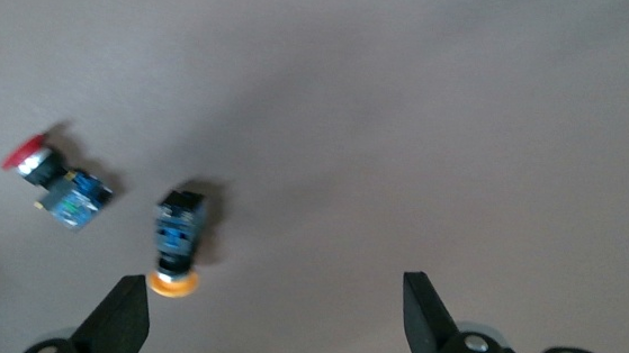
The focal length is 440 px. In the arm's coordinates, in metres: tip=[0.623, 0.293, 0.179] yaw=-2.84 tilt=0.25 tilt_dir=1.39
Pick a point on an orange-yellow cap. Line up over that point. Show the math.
Orange-yellow cap: at (182, 287)
Going straight down, the gripper lands at: (315, 122)
Error right in the image ≈ -0.105 m
Error up in the image ≈ -0.134 m
Image right, in the arm's axes = (cos(yaw), sin(yaw)) = (cos(-2.84), sin(-2.84)) = (-0.955, -0.297)
Image up, in the arm's axes = (-sin(yaw), cos(yaw)) = (0.297, -0.955)
Move = error right · image right + error up · image up = -0.105 · (-0.955, -0.297) + (-0.134) · (0.297, -0.955) = (0.060, 0.159) m
New position = tip + move = (0.623, 0.293) + (0.060, 0.159) = (0.683, 0.452) m
Distance to move = √(0.060² + 0.159²) = 0.170 m
Already lined up (within 0.02 m)? 0.170 ≥ 0.02, so no
